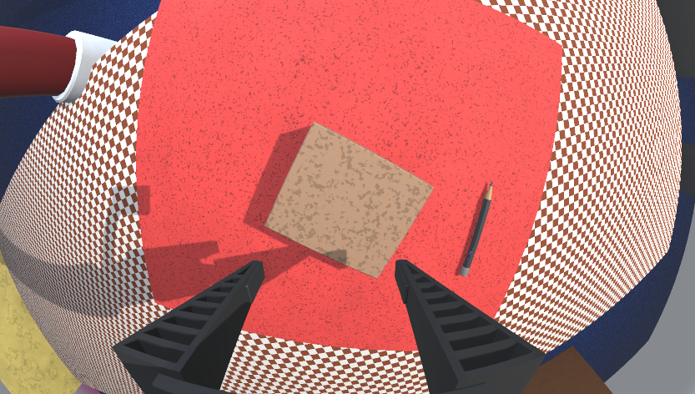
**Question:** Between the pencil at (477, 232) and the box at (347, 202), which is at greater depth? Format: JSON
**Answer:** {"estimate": "pencil"}

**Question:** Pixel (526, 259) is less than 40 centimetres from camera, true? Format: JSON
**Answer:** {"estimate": true}

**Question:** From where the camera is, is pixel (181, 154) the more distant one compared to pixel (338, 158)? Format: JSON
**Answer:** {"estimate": true}

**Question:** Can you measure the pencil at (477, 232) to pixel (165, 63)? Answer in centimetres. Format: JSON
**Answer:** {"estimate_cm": 32.4}

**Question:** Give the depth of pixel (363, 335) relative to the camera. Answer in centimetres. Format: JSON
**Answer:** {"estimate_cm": 24.7}

